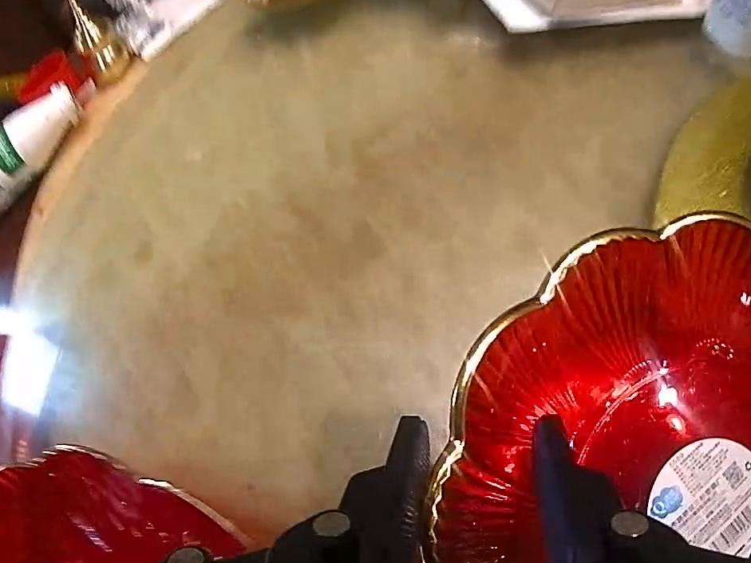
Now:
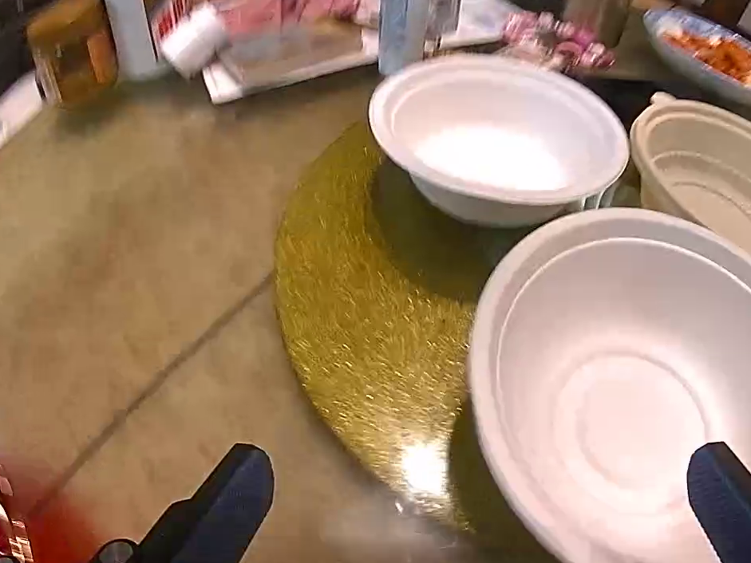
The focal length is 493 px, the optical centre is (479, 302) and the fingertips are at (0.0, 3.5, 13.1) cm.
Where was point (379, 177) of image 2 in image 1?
[748, 174]
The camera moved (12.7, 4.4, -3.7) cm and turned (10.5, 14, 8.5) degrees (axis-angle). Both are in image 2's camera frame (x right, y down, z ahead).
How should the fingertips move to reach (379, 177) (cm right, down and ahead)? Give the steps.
In image 1: (748, 174)
Lens distortion: too large to triangulate
Depth ≈ 28.0 cm
Right of the camera ≈ -5.9 cm
Down from the camera ≈ -7.4 cm
Offset = (right, down, depth) − fingertips = (-5.9, -7.4, 28.0) − (0.0, 3.5, 13.1) = (-5.9, -10.9, 14.9) cm
If I closed now, would that point be between the fingertips? no
